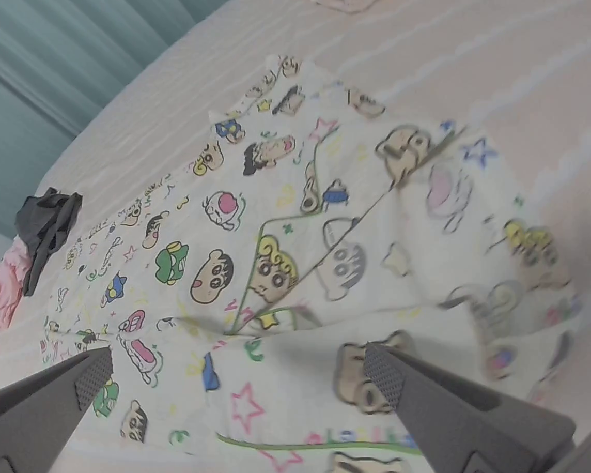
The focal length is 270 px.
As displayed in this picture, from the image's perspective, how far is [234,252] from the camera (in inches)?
8.94

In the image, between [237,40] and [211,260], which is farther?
[237,40]

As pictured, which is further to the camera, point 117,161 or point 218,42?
point 218,42

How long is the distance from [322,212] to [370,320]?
8.6cm

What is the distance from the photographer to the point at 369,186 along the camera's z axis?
195 millimetres

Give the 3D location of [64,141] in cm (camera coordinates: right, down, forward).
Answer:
(-145.7, -61.2, 123.7)

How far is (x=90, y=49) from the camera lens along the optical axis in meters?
0.942

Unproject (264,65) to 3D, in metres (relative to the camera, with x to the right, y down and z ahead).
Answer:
(-0.037, -0.265, 0.370)

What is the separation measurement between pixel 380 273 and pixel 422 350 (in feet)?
0.161

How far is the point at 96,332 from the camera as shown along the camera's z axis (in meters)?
0.254

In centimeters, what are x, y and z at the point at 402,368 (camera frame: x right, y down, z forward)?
(3.4, 4.0, 7.9)

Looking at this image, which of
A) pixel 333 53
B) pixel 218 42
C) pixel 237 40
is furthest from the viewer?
pixel 218 42

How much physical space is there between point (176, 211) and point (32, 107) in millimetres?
1726

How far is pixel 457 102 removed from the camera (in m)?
0.202

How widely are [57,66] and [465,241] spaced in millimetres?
1821

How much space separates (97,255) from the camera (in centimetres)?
34.1

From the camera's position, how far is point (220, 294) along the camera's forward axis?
214mm

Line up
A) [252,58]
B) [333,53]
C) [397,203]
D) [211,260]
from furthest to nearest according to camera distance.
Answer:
1. [252,58]
2. [333,53]
3. [211,260]
4. [397,203]

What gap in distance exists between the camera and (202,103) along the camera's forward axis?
411 millimetres

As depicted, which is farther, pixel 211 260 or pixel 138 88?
pixel 138 88

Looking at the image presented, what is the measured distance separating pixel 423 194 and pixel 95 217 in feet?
1.679

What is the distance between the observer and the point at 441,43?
9.37 inches

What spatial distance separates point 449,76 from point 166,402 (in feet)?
1.243
